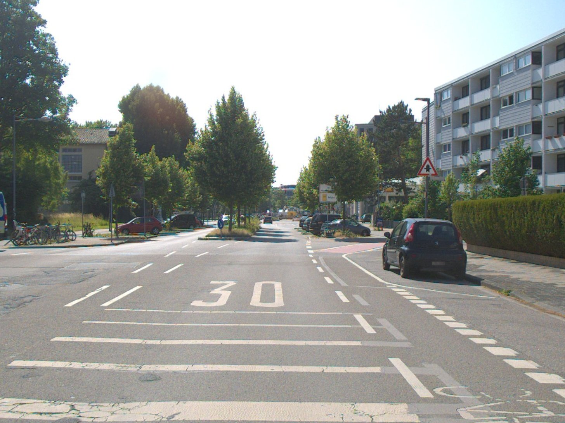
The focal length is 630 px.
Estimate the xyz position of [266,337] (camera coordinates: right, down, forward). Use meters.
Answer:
(-0.20, 1.52, 7.89)

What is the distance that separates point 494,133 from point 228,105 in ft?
86.7

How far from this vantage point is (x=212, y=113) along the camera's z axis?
145ft

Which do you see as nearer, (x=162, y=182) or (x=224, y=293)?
(x=224, y=293)

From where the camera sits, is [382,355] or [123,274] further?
[123,274]

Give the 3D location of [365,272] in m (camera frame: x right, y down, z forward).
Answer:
(2.27, 1.58, 17.15)

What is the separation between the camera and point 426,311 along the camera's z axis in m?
10.2

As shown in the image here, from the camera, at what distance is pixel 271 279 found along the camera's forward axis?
14986 millimetres

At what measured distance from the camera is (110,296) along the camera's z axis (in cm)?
1153

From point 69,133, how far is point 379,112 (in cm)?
3933

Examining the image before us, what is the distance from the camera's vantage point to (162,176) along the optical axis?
54.2 m

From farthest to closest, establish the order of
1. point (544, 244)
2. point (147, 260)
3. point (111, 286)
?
point (147, 260)
point (544, 244)
point (111, 286)

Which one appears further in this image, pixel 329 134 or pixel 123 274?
pixel 329 134

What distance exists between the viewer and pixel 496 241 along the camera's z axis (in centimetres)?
2187

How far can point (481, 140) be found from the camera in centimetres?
6079

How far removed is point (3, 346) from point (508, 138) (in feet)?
171

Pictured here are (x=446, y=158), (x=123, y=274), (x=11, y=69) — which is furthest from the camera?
(x=446, y=158)

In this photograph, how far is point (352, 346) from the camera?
7.37 m

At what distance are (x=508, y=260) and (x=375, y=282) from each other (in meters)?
7.41

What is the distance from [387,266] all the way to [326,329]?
9.95m

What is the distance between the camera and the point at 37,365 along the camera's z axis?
6235 millimetres

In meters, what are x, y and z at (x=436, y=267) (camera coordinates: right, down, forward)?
(3.80, 1.31, 15.57)

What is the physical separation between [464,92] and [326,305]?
58496mm
